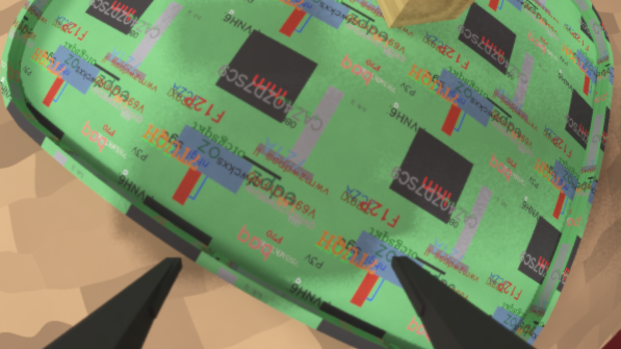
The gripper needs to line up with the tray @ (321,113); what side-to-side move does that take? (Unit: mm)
14 mm to the right to line up with the tray @ (321,113).
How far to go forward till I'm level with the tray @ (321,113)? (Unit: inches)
I'd say 1.3 in.
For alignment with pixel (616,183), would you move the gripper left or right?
right
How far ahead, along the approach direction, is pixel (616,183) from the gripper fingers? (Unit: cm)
3.4 cm or so.
